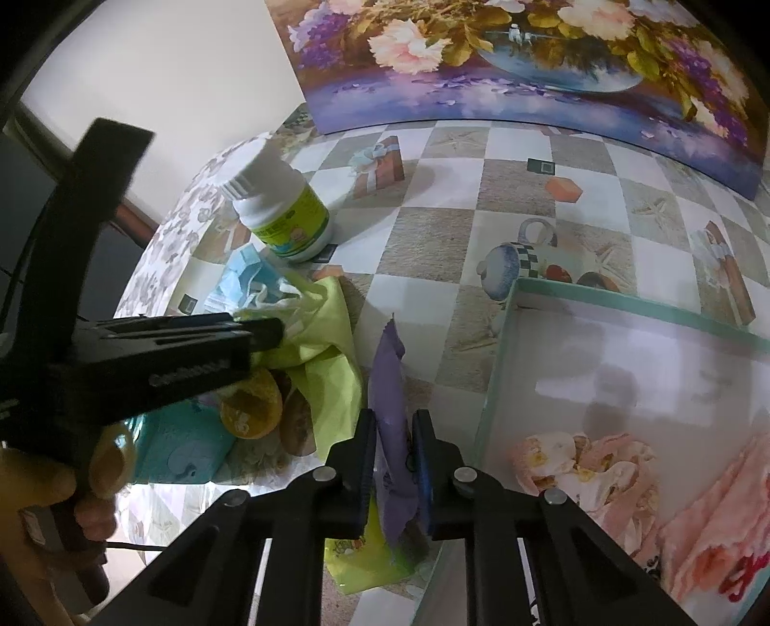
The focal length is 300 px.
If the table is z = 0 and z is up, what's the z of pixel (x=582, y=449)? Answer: 0.9 in
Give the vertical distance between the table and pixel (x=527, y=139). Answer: 0.0 in
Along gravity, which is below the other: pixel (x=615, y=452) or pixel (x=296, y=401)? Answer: Pixel (x=296, y=401)
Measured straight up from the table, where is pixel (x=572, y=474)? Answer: 1.1 in
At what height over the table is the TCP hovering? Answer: 1.5 in
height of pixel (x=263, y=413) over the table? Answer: 0.7 in
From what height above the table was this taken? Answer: 6.6 in
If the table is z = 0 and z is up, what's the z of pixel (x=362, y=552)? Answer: 0.9 in
